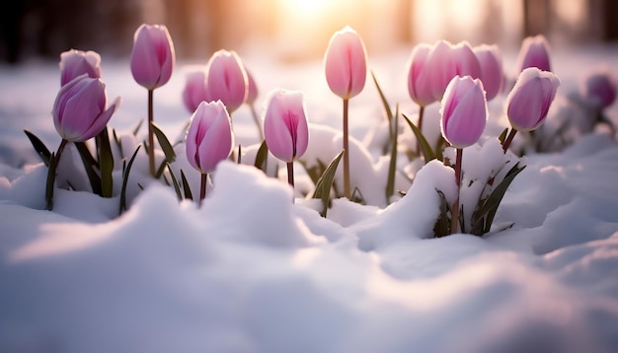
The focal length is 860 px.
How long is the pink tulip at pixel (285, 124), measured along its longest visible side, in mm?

55 mm.

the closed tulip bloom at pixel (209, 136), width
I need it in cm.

3.5 cm.

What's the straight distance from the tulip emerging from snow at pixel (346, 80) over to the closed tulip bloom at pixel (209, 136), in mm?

148 mm.

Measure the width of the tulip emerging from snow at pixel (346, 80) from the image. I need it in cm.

3.3 cm.

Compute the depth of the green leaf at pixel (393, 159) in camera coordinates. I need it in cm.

79.2 cm.

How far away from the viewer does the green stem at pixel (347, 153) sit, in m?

0.755 m.

